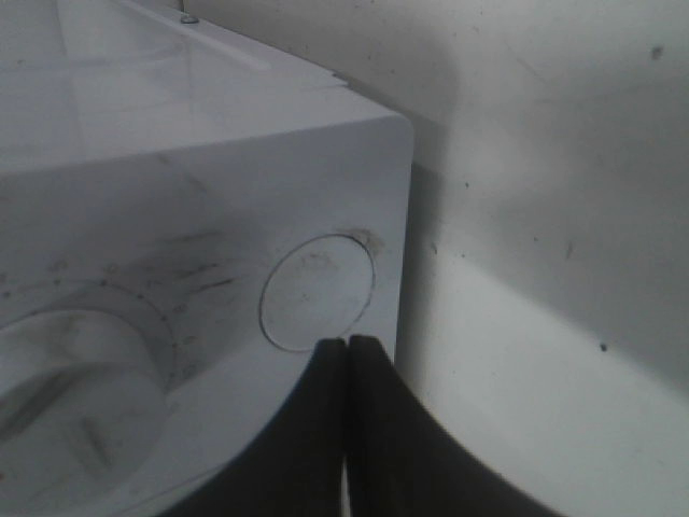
How far is the round door button seen at (318,293) away from pixel (233,455)?
Options: 53 mm | 245 mm | 114 mm | 25 mm
53 mm
How far is pixel (263,270) away from pixel (10,422)?
Options: 59 mm | 108 mm | 364 mm | 198 mm
59 mm
How far is pixel (245,397) away from pixel (167,119)?
Options: 43 mm | 76 mm
76 mm
How far is pixel (409,362) away from pixel (684,71)?
Options: 217 mm | 353 mm | 574 mm | 134 mm
134 mm
How far is the round door button seen at (318,293) from me, looking through this camera?
Options: 145 mm | 309 mm | 656 mm
145 mm
What distance separates pixel (245,397) from the camera?
Options: 68 mm | 147 mm
147 mm
how far away is pixel (167,119) from the camera in this shot
Options: 61 mm | 251 mm | 124 mm | 511 mm
124 mm
What's the range from the camera to pixel (263,270)?
Options: 29 mm | 14 mm | 62 mm | 132 mm
132 mm
